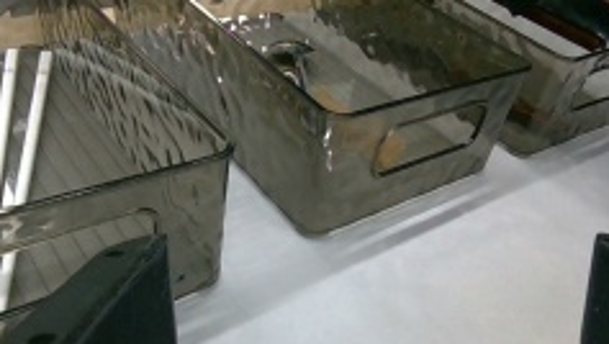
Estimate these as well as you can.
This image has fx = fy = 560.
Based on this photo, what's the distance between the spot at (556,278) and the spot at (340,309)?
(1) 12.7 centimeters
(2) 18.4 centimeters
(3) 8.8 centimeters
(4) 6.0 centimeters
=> (1)
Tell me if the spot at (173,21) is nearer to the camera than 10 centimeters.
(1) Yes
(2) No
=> (2)
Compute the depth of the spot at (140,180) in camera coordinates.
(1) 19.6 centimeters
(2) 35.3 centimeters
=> (1)
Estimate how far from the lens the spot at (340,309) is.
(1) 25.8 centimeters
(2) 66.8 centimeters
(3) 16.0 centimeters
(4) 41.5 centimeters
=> (1)
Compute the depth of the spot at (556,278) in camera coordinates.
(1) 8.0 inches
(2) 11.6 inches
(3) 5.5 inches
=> (2)
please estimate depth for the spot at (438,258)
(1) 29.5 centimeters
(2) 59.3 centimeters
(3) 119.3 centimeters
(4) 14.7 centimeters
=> (1)
